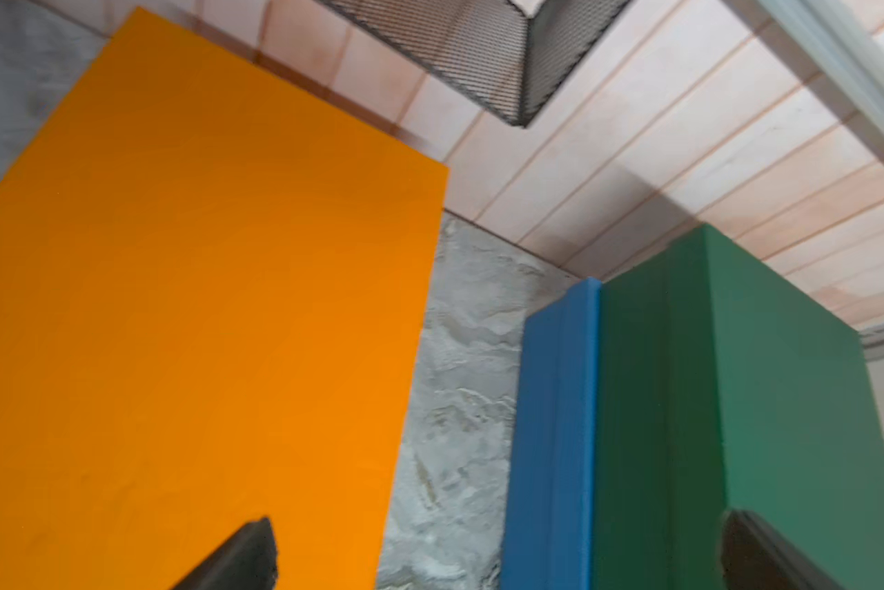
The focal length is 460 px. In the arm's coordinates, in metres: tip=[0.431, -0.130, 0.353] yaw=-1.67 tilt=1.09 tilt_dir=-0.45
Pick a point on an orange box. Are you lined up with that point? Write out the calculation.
Orange box: pixel (136, 376)
Where the gripper would land, going straight down: (285, 547)
Offset right in the picture ≈ -0.091 m
Offset up in the picture ≈ 0.074 m
Picture right, in the arm's axes = (cos(yaw), sin(yaw)) = (cos(-1.67), sin(-1.67)) = (-0.099, -0.995)
Picture up, in the arm's axes = (-sin(yaw), cos(yaw)) = (0.995, -0.099)
Move = offset right * picture right + offset up * picture up = -0.091 * (-0.099, -0.995) + 0.074 * (0.995, -0.099) = (0.083, 0.083) m
Target = tip + move = (0.431, -0.130) + (0.083, 0.083) = (0.514, -0.047) m
Length of the move = sqrt(0.083^2 + 0.083^2) = 0.117 m
Lined up (within 0.02 m)? 0.117 >= 0.02, so no
